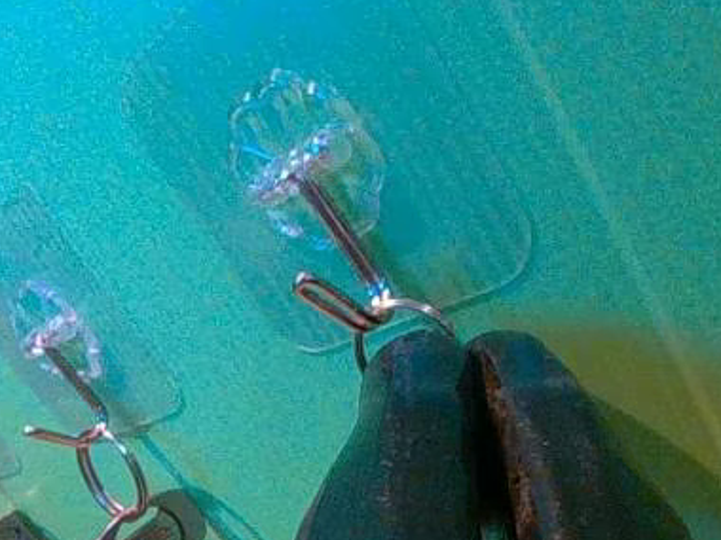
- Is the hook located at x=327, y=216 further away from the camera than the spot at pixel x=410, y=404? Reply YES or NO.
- YES
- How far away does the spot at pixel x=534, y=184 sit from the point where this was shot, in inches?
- about 3.8 in
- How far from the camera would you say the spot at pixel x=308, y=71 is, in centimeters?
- about 10.5 cm
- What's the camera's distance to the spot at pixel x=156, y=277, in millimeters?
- about 145 mm
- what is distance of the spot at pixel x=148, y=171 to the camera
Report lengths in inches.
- about 5.2 in
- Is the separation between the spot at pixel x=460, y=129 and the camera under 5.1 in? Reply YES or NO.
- YES
